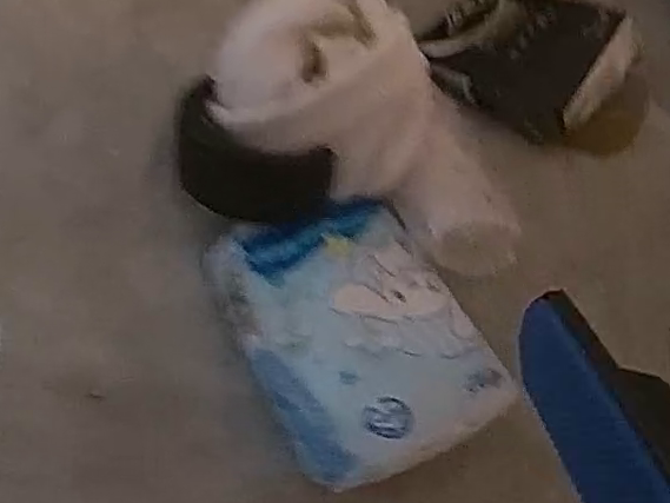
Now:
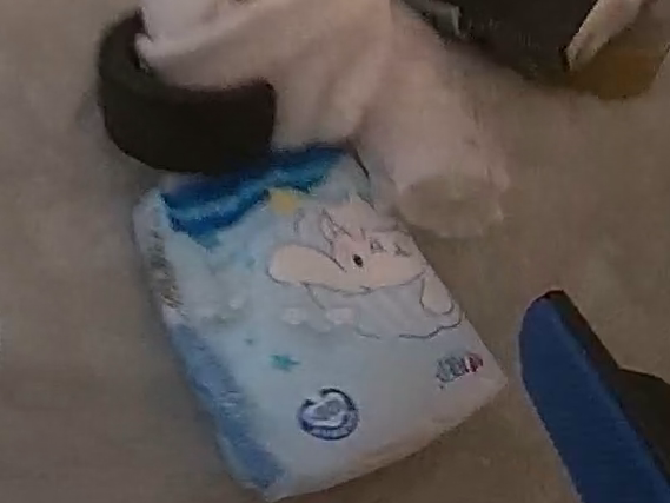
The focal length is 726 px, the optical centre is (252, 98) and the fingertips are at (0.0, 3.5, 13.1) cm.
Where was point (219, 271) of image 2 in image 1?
[288, 305]
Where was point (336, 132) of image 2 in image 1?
[377, 188]
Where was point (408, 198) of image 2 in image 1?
[440, 244]
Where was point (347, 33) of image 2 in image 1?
[395, 108]
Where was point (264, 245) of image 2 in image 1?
[324, 283]
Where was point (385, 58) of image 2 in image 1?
[423, 128]
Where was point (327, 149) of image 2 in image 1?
[368, 202]
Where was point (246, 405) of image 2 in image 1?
[322, 413]
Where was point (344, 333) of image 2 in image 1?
[393, 354]
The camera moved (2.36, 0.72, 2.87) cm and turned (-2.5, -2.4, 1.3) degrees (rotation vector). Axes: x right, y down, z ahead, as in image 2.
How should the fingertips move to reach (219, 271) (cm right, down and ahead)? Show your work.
Match in image 1: (288, 305)
Lens distortion: small
With the camera's turn undone = (288, 305) rotated by (2.5, 2.4, -1.3) degrees = (322, 271)
Parallax in x = 322 - 219 = 103 px
Pixels from centre = 322 - 252 = 70 px
Depth = (focal length * move right - pixels from centre * move ahead) / parallax = (726 * 2.36 - 70 * 2.87) / 103 = (1713.36 - 200.9) / 103 = 1512.46 / 103 = 14.7 cm
Right of the camera = (x - centre x) * depth / focal length = (219 - 252) * 14.7 / 726 = -0.7 cm
Down from the camera = (y - centre y) * depth / focal length = (271 - 98) * 14.7 / 726 = 3.5 cm
From the fingertips = (right, down, depth) - fingertips = (-0.7, 3.5, 14.7) - (0.0, 3.5, 13.1) = (-0.7, 0.0, 1.6) cm
Is that point where the fingertips would close? no
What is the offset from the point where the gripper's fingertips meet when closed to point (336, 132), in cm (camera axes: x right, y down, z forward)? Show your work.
Match in image 1: (377, 188)
Lens distortion: small
With the camera's turn undone = (377, 188) rotated by (2.5, 2.4, -1.3) degrees = (410, 153)
Parallax in x = 410 - 336 = 74 px
Pixels from centre = 410 - 252 = 158 px
Depth = (focal length * move right - pixels from centre * move ahead) / parallax = (726 * 2.36 - 158 * 2.87) / 74 = (1713.36 - 453.46) / 74 = 1259.9 / 74 = 17.0 cm
Right of the camera = (x - centre x) * depth / focal length = (336 - 252) * 17.0 / 726 = 2.0 cm
Down from the camera = (y - centre y) * depth / focal length = (132 - 98) * 17.0 / 726 = 0.8 cm
From the fingertips = (right, down, depth) - fingertips = (2.0, 0.8, 17.0) - (0.0, 3.5, 13.1) = (2.0, -2.7, 3.9) cm
Is that point where the fingertips would close? no
